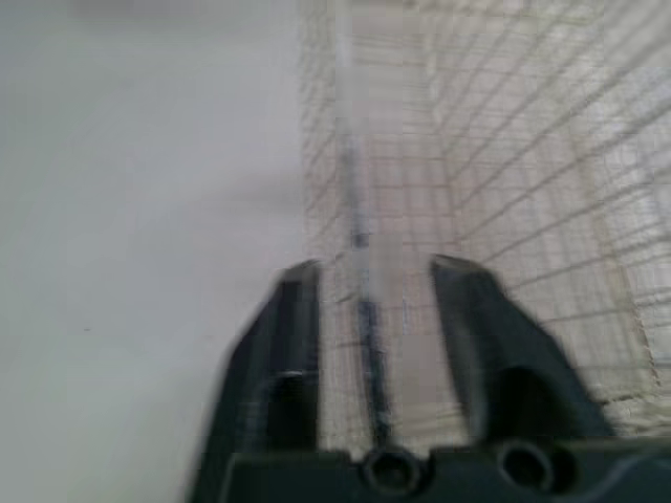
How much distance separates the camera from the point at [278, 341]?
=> Estimated at 6.9 cm.
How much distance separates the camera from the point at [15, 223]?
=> Estimated at 16.1 cm.
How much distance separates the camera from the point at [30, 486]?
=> Estimated at 14.0 cm.
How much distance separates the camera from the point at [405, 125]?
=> Estimated at 21.7 cm.
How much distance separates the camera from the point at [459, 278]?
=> Estimated at 8.2 cm.
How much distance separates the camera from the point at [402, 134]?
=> Estimated at 21.5 cm.
